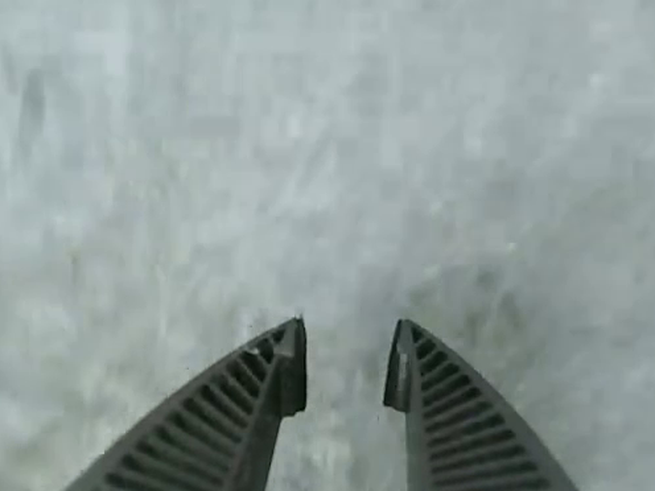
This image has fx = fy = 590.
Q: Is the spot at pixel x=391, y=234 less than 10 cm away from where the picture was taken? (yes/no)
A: no
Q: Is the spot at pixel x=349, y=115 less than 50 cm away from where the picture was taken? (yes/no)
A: yes
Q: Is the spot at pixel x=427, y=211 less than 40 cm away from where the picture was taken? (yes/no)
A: yes
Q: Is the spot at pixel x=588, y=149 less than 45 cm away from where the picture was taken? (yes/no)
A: yes
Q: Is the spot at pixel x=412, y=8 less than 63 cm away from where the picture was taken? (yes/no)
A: yes
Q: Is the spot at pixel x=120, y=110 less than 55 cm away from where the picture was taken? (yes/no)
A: yes
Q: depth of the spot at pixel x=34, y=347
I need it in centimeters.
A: about 19.7 cm
